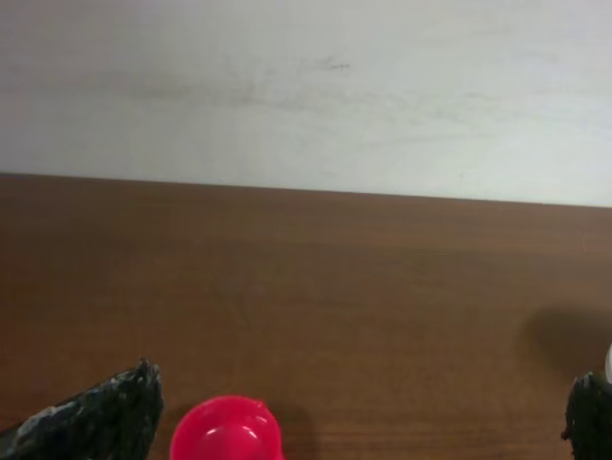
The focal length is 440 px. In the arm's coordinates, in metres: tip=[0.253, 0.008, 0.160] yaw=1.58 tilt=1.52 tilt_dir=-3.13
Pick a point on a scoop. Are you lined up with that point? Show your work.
Scoop: at (226, 440)
Going straight down, the gripper lands: below the image
Offset right in the image ≈ -0.078 m
Offset up in the image ≈ 0.102 m
Image right, in the arm's axes = (cos(yaw), sin(yaw)) = (cos(1.58), sin(1.58)) = (-0.009, 1.000)
Image up, in the arm's axes = (-sin(yaw), cos(yaw)) = (-1.000, -0.009)
Move = offset right × image right + offset up × image up = -0.078 × (-0.009, 1.000) + 0.102 × (-1.000, -0.009) = (-0.101, -0.079) m
Goal = tip + move = (0.253, 0.008) + (-0.101, -0.079) = (0.152, -0.071) m
Length of the move = √((-0.101)² + (-0.079)²) = 0.128 m
Lined up (within 0.02 m)? 0.128 ≥ 0.02, so no
